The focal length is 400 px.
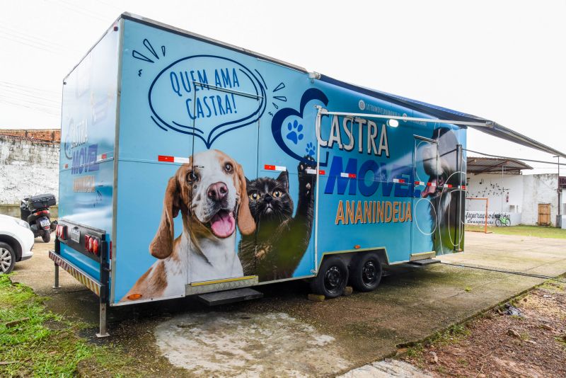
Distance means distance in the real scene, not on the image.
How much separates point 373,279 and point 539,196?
2800 cm

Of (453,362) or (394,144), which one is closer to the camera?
(453,362)

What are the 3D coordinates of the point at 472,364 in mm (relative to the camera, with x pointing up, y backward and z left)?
(-1794, -4051, -1938)

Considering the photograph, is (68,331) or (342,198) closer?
(68,331)

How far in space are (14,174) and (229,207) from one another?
1301 cm

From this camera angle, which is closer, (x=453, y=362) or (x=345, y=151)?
(x=453, y=362)

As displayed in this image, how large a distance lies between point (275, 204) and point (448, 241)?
4.69m

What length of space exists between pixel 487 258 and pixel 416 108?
6687 millimetres

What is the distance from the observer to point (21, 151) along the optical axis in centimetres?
1428

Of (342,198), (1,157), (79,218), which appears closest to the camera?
(79,218)

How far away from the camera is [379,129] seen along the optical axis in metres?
6.70

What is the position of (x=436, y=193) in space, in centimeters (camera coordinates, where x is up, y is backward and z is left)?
(-9, -788, -305)

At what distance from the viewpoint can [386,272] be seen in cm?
849

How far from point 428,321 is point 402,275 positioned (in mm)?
3325

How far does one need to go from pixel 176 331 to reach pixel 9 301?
2.51m

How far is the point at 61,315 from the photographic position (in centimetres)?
477

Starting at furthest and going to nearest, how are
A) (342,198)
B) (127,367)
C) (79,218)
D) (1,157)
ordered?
(1,157)
(342,198)
(79,218)
(127,367)

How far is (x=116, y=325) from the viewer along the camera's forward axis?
179 inches

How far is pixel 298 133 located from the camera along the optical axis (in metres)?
5.58

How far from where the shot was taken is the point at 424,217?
300 inches

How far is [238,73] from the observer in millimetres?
4828

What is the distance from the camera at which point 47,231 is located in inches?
392

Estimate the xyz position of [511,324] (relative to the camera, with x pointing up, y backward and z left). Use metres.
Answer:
(-1.85, -5.43, -3.12)
